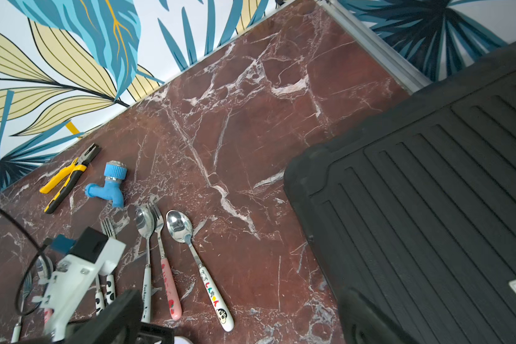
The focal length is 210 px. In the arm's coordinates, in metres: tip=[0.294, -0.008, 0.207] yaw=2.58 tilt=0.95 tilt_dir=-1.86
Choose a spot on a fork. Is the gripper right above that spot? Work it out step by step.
Fork: at (167, 277)
Spot straight below the gripper: (292, 290)
Gap right in the picture ≈ -0.181 m
Gap up in the picture ≈ 0.013 m
Picture right, in the arm's axes = (cos(yaw), sin(yaw)) = (cos(2.58), sin(2.58)) = (-0.846, 0.533)
Picture up, in the arm's axes = (-sin(yaw), cos(yaw)) = (-0.533, -0.846)
Move = gap right * picture right + gap up * picture up = -0.181 * (-0.846, 0.533) + 0.013 * (-0.533, -0.846) = (0.146, -0.107) m
New position = tip + move = (0.294, -0.008) + (0.146, -0.107) = (0.440, -0.115) m
Length of the move = sqrt(0.146^2 + (-0.107)^2) = 0.181 m
Lined up (within 0.02 m)? 0.181 >= 0.02, so no
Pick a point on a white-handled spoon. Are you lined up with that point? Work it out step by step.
White-handled spoon: at (178, 222)
Spot straight below the gripper: (292, 290)
Gap right in the picture ≈ -0.162 m
Gap up in the picture ≈ 0.086 m
Picture right, in the arm's axes = (cos(yaw), sin(yaw)) = (cos(2.58), sin(2.58)) = (-0.846, 0.533)
Picture up, in the arm's axes = (-sin(yaw), cos(yaw)) = (-0.533, -0.846)
Move = gap right * picture right + gap up * picture up = -0.162 * (-0.846, 0.533) + 0.086 * (-0.533, -0.846) = (0.091, -0.159) m
New position = tip + move = (0.294, -0.008) + (0.091, -0.159) = (0.385, -0.167) m
Length of the move = sqrt(0.091^2 + (-0.159)^2) = 0.183 m
Lined up (within 0.02 m)? 0.183 >= 0.02, so no
